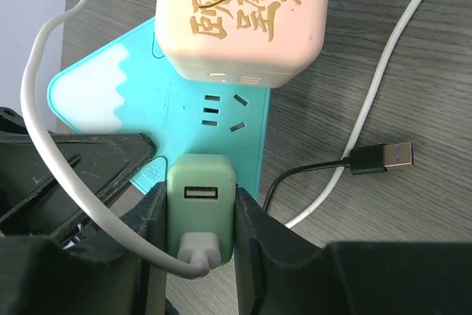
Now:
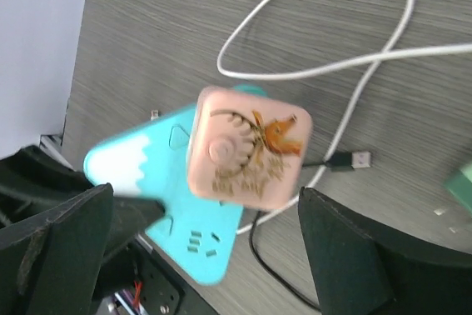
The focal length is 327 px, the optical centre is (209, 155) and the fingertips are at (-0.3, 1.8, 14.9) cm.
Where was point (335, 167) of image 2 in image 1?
[357, 167]
